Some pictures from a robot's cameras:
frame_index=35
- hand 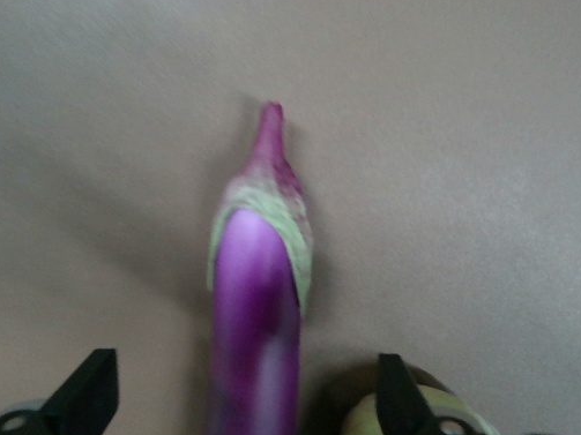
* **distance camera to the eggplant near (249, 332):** 15.7 cm
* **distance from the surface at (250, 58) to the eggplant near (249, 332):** 10.6 cm
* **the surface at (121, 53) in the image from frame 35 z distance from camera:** 17.6 cm
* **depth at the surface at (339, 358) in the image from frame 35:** 19.9 cm
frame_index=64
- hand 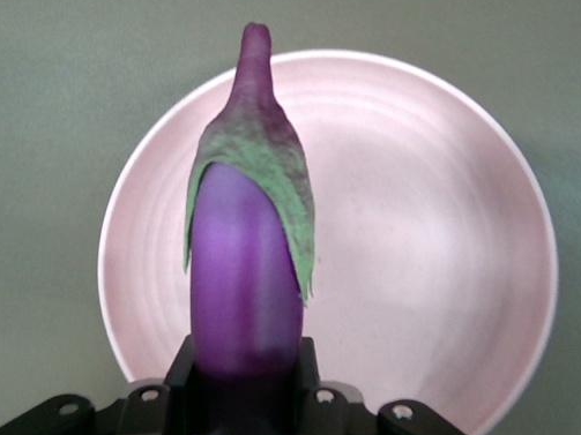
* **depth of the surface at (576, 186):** 21.3 cm
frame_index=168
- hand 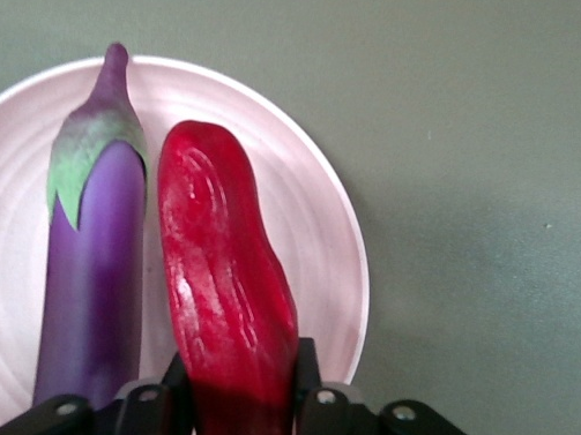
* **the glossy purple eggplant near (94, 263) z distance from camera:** 16.0 cm
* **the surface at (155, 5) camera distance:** 20.5 cm
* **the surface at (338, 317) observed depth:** 19.8 cm
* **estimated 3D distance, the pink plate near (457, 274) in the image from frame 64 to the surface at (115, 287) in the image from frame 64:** 15.8 cm
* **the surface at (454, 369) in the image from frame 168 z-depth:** 22.2 cm
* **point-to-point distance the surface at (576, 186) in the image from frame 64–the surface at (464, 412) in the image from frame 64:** 11.8 cm
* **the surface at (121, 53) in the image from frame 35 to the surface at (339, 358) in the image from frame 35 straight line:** 15.8 cm
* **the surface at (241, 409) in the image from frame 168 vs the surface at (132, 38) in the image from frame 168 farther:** the surface at (132, 38) in the image from frame 168
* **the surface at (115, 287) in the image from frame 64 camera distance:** 20.1 cm
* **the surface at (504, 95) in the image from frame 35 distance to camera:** 18.0 cm
